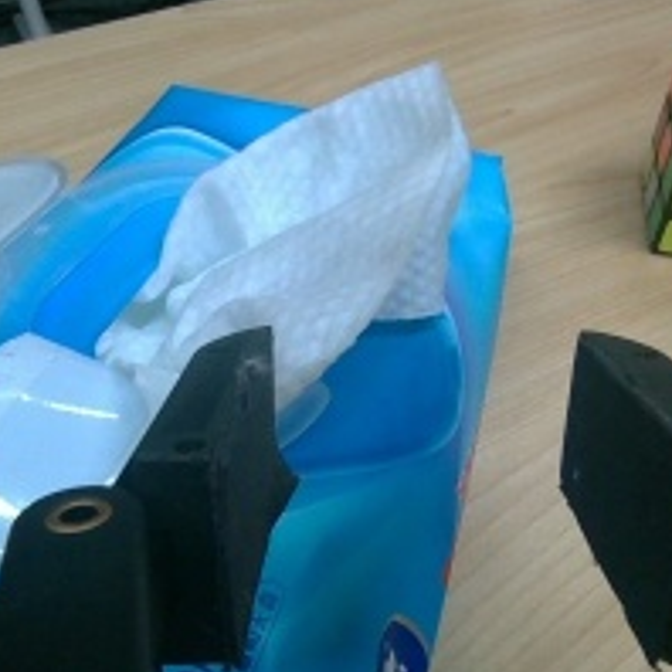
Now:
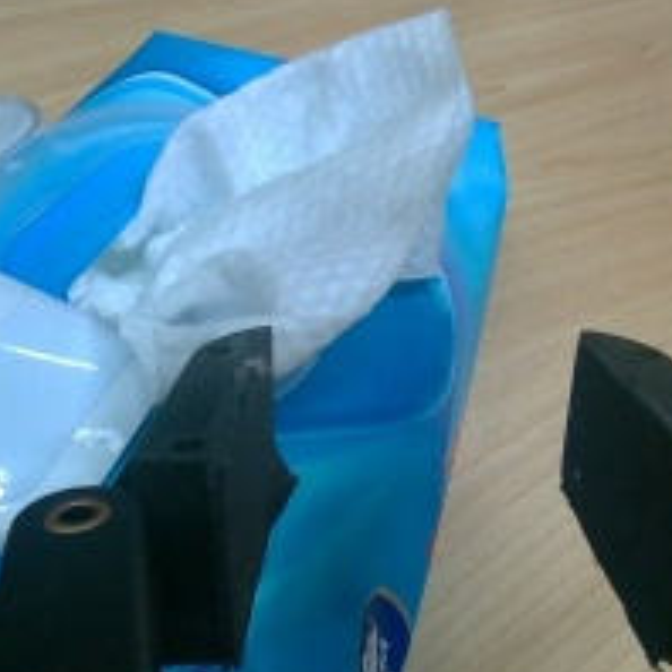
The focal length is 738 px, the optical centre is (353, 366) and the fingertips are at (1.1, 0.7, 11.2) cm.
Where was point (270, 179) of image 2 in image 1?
[279, 231]
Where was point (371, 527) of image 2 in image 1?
[386, 556]
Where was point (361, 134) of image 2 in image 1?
[362, 183]
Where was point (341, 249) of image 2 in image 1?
[334, 288]
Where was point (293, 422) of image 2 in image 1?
[308, 462]
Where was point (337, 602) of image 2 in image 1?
[353, 630]
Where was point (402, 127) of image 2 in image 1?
[398, 176]
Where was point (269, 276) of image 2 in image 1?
[268, 319]
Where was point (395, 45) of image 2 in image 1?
[391, 98]
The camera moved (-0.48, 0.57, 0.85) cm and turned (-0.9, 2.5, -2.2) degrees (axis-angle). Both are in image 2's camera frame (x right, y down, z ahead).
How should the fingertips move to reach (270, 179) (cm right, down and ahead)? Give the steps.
Same point in image 1: (279, 231)
Lens distortion: small
Without the rotation = (279, 231) rotated by (0.9, -2.5, 2.2) degrees = (252, 215)
Parallax in y = 215 − 179 = 36 px
Pixels from centre = 215 − 366 = -151 px
Depth = (focal length × move down − pixels from centre × move ahead) / parallax = (738 × 0.57 − (-151) × 0.85) / 36 = (420.66 − (-128.35)) / 36 = 549.01 / 36 = 15.3 cm
Right of the camera = (x − centre x) × depth / focal length = (270 − 353) × 15.3 / 738 = -1.7 cm
Down from the camera = (y − centre y) × depth / focal length = (179 − 366) × 15.3 / 738 = -3.9 cm
From the fingertips = (right, down, depth) − fingertips = (-1.7, -3.9, 15.3) − (1.1, 0.7, 11.2) = (-2.8, -4.6, 4.1) cm
Between the fingers? no
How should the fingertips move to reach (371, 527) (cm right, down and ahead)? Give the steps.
Same point in image 1: (386, 556)
Lens distortion: small
Without the rotation = (386, 556) rotated by (0.9, -2.5, 2.2) degrees = (347, 544)
Parallax in x = 347 − 371 = -24 px
Pixels from centre = 347 − 353 = -6 px
Depth = (focal length × move right − pixels from centre × move ahead) / parallax = (738 × (-0.48) − (-6) × 0.85) / (-24) = (-354.24 − (-5.1)) / (-24) = -349.14 / (-24) = 14.5 cm
Right of the camera = (x − centre x) × depth / focal length = (371 − 353) × 14.5 / 738 = 0.4 cm
Down from the camera = (y − centre y) × depth / focal length = (527 − 366) × 14.5 / 738 = 3.2 cm
From the fingertips = (right, down, depth) − fingertips = (0.4, 3.2, 14.5) − (1.1, 0.7, 11.2) = (-0.7, 2.5, 3.3) cm
Between the fingers? no
